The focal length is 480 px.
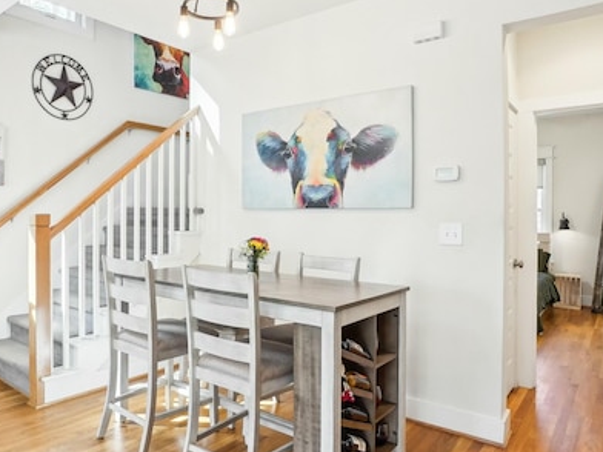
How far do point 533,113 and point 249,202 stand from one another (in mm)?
2132

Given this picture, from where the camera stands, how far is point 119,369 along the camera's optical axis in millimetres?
2782

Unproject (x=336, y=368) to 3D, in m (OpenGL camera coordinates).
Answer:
(0.13, -0.56, -1.94)

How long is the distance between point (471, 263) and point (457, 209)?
0.31m

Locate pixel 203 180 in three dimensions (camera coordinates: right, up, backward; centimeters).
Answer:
(-83, 38, -397)

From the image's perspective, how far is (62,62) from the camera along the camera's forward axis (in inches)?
161

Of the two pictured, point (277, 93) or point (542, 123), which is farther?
point (542, 123)

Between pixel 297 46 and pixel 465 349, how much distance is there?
7.39ft

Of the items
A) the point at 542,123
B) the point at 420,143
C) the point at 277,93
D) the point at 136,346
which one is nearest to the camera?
the point at 136,346

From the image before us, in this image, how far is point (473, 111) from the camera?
2.79m

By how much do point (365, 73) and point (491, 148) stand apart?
918 mm

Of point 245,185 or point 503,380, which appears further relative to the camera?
point 245,185

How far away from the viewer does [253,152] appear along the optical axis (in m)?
3.64

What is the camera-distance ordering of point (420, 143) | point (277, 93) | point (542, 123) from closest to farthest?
point (420, 143) → point (277, 93) → point (542, 123)

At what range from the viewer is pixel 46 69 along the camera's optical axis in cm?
396

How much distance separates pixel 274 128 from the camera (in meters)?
3.51

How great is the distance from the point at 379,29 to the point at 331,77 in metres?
0.41

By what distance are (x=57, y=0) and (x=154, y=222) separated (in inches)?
83.6

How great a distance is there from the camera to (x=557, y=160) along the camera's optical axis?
6.87 meters

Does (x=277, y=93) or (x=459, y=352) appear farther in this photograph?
(x=277, y=93)

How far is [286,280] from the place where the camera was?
2740mm

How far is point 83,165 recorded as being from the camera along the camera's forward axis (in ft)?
14.0

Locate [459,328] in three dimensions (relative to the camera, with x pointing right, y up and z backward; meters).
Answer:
(0.87, -0.57, -2.87)
